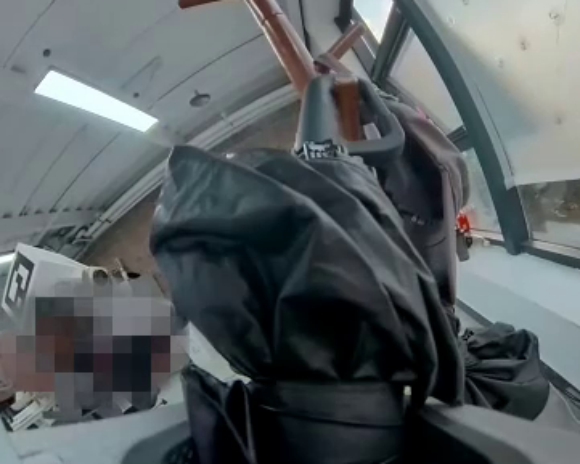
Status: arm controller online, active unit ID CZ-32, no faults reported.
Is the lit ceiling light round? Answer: No, the lit ceiling light is a long rectangle.
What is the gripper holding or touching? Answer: A folded black umbrella, it appears.
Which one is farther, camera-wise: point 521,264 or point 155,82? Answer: point 155,82
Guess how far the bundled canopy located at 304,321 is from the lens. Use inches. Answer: 2.8 inches
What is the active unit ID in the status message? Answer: The active unit ID is CZ-32.
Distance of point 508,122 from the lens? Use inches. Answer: 33.0 inches
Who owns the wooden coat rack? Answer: Can't tell from the photo.
